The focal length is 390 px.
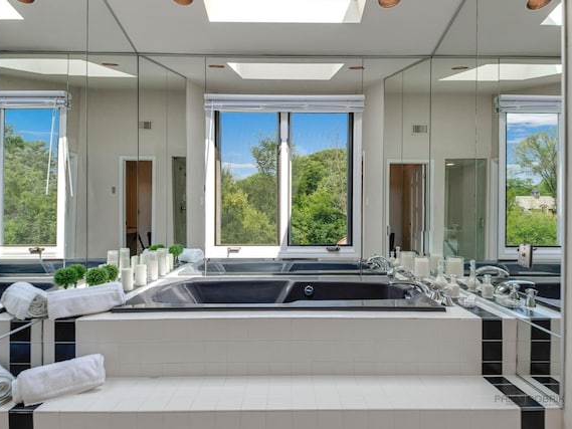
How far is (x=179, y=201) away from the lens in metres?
2.79

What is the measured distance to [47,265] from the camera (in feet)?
6.29

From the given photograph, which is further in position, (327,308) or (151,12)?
(151,12)

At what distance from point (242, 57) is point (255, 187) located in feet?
3.20

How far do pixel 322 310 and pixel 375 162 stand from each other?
133 cm

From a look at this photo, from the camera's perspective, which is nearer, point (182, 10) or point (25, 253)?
point (25, 253)

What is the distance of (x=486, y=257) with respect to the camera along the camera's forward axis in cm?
214

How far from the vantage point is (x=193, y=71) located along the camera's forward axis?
9.51 ft

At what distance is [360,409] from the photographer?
157cm

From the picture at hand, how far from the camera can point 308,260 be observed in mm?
2908

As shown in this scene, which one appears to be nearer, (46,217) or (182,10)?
(46,217)

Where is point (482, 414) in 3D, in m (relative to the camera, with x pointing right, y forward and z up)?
(0.79, 1.56, -0.80)

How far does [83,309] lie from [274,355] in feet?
3.08

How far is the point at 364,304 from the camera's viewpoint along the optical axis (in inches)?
78.6

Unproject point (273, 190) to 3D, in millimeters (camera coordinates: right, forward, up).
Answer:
(-88, 2872, 177)

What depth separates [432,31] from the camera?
8.62ft

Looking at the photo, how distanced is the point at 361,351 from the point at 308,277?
1081mm

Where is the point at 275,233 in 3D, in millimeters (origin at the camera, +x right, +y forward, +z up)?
(-74, 2886, -141)

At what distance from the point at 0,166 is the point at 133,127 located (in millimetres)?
1060

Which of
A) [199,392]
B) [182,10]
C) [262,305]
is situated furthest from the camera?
[182,10]

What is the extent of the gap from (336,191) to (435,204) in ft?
2.27

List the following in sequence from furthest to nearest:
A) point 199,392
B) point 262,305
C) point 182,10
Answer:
point 182,10 > point 262,305 > point 199,392

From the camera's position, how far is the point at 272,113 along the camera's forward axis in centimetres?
288
